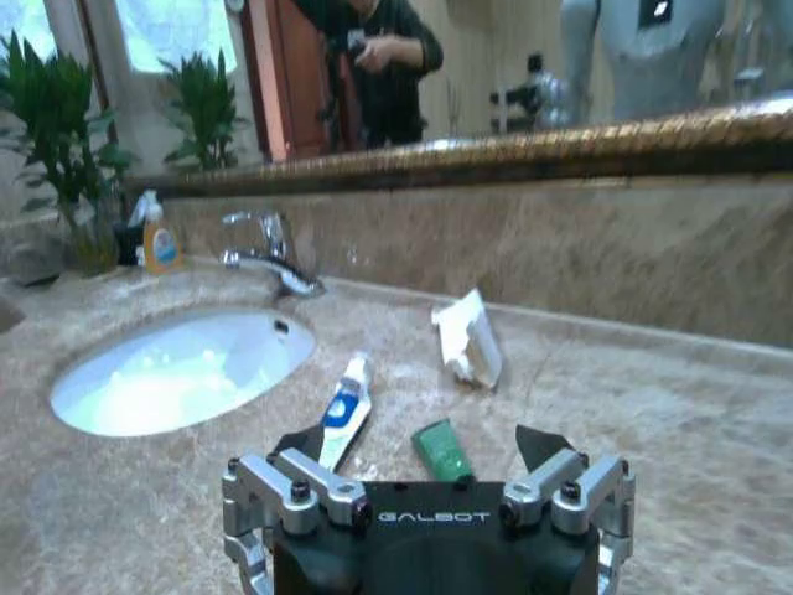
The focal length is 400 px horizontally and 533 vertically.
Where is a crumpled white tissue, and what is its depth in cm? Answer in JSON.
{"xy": [470, 339], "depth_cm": 39.1}
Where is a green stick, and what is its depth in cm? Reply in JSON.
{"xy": [442, 449], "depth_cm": 32.0}
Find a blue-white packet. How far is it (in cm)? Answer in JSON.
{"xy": [341, 415], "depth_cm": 38.6}
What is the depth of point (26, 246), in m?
1.108
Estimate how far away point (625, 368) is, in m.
0.411
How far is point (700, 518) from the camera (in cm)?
25.9
